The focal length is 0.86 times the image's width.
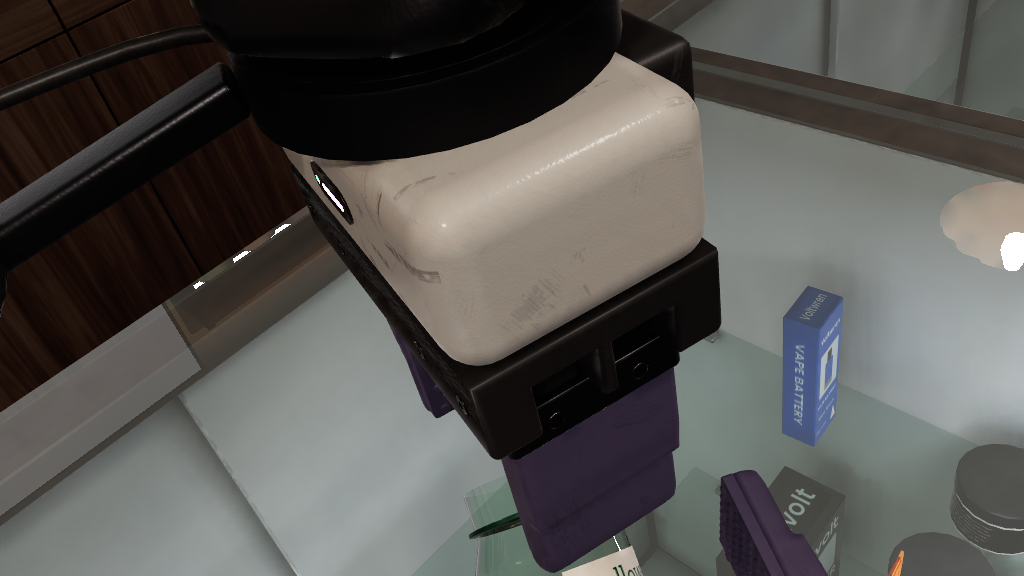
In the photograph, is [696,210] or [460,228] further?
[696,210]

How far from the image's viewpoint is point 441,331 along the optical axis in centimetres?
14.1

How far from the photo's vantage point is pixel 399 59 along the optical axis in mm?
135

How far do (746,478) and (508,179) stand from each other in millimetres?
141

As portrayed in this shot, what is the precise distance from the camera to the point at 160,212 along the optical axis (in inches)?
76.92

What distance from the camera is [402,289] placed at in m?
0.151

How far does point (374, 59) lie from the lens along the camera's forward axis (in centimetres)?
13.5

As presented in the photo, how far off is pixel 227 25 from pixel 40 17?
1785 millimetres

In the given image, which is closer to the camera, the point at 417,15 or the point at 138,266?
the point at 417,15

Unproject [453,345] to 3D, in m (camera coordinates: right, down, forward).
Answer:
(-0.009, 0.009, 0.142)

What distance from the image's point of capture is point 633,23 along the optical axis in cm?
18.2

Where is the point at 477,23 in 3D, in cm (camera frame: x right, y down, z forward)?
(-0.5, -3.7, 12.5)

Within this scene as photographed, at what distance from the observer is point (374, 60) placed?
13.5 cm

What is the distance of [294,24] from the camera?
0.427ft

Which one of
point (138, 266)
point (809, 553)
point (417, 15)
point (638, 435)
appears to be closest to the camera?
point (417, 15)

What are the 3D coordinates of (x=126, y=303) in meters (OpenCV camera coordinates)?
(-0.861, 0.035, 1.973)

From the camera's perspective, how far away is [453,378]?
0.503 ft

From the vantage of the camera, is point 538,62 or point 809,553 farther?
point 809,553

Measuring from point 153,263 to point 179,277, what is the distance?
0.249 ft

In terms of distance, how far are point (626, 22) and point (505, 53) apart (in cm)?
6.0

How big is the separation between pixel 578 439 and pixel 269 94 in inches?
3.55

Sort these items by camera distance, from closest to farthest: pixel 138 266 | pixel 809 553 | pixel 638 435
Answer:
pixel 638 435, pixel 809 553, pixel 138 266

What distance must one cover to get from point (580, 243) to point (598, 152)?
0.049 feet
